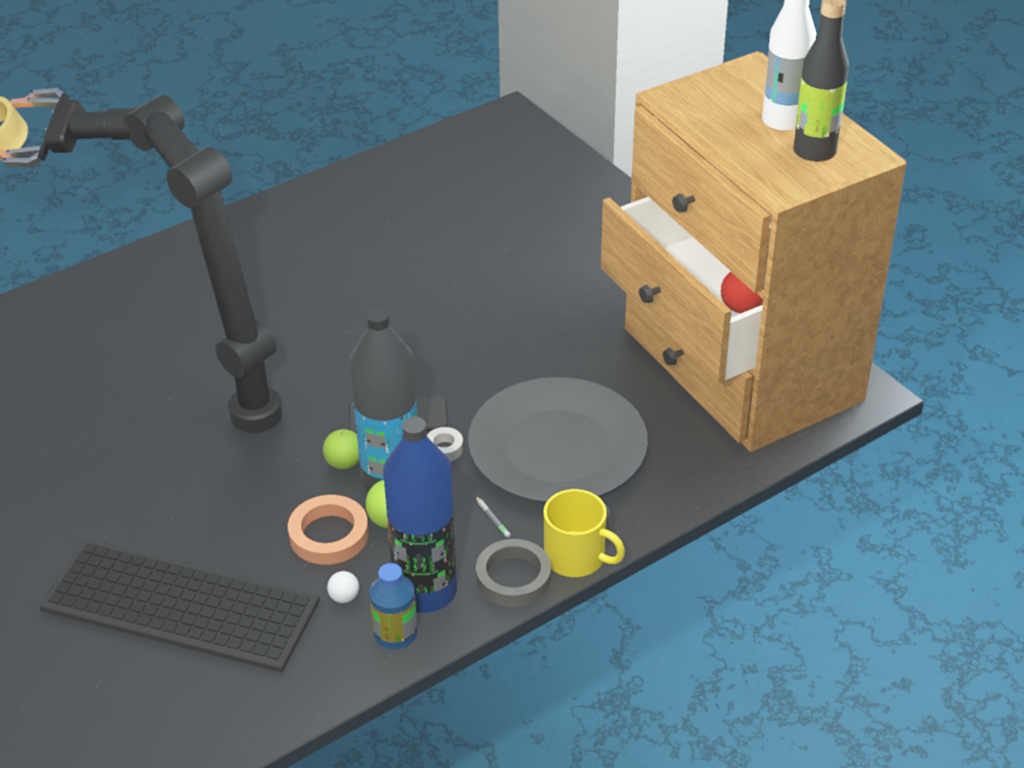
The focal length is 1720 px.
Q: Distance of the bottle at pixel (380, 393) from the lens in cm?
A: Looks like 236cm.
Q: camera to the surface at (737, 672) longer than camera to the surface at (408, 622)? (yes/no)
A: yes
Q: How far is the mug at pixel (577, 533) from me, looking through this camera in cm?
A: 232cm, roughly.
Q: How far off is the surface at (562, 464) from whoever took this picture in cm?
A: Around 254cm.
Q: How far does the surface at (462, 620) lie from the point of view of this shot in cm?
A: Depth: 232cm.
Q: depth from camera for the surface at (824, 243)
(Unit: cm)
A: The surface at (824, 243) sits about 235cm away.
